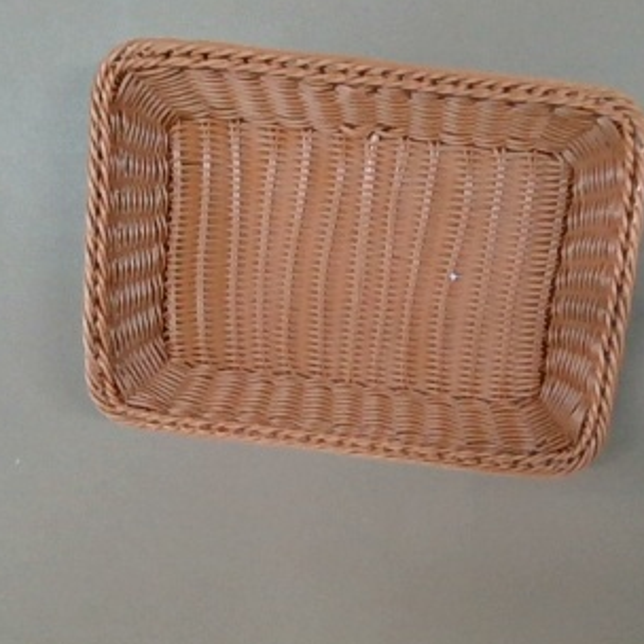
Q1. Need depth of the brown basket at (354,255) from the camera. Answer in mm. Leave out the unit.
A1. 573

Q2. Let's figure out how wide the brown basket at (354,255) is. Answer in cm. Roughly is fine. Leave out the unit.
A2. 24

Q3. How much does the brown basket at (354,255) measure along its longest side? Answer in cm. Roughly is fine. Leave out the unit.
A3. 34

